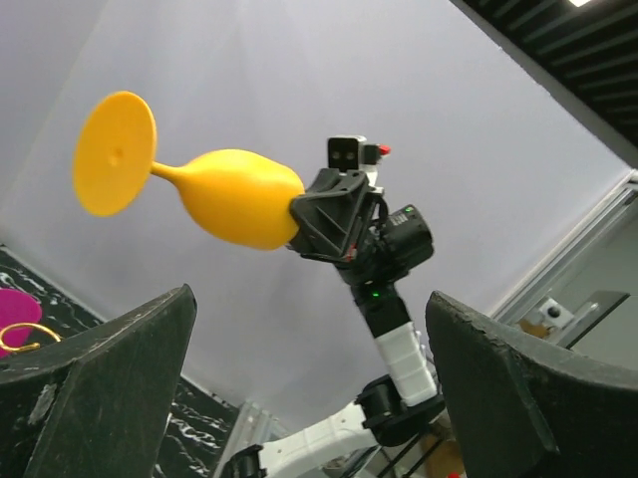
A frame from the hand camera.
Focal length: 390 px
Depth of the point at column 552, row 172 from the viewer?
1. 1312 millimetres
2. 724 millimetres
2.
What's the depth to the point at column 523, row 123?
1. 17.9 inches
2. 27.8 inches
2.
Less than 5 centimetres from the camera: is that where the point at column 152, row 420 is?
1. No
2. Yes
1.
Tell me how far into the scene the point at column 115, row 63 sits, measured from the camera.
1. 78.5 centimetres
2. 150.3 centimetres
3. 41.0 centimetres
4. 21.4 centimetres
1.
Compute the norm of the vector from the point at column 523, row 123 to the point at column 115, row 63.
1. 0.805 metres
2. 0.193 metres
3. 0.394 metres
1.
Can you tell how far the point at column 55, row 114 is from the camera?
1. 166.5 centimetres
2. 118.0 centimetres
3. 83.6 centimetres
3.
